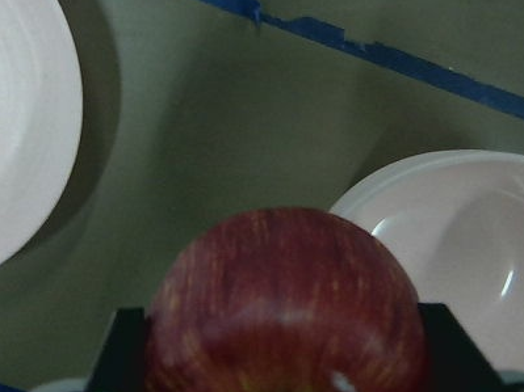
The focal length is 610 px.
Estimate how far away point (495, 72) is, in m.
0.297
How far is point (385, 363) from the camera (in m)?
0.132
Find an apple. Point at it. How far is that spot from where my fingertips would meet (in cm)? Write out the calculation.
Where the fingertips would meet: pixel (278, 332), depth: about 16.0 cm
Apple: pixel (285, 321), depth: about 13.2 cm
Forward = object depth - fingertip depth = 13.2 - 16.0 = -2.8 cm
Right of the fingertips: about -0.1 cm
Down from the fingertips: about -1.3 cm
Straight-line distance = sqrt(forward^2 + right^2 + down^2) = sqrt((-2.8)^2 + (-0.1)^2 + (-1.3)^2) = 3.1 cm
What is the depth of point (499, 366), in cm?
30.5
